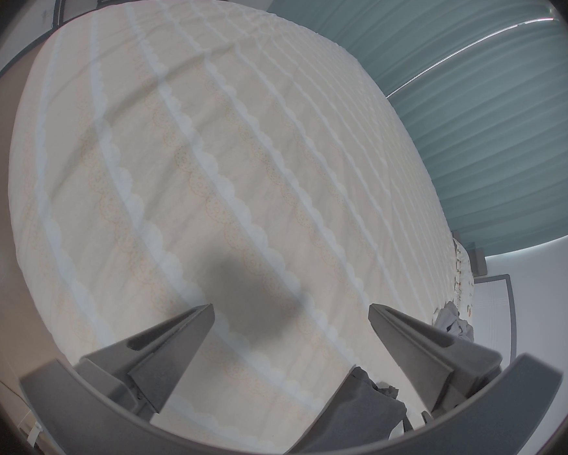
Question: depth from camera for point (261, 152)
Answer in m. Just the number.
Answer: 0.182

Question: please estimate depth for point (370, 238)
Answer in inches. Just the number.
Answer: 10.2

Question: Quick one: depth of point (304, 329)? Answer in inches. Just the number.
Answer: 6.4

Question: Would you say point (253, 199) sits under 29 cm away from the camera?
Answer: yes

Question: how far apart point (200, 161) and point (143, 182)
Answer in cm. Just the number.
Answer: 5.5

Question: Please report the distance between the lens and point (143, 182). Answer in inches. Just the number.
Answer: 4.5

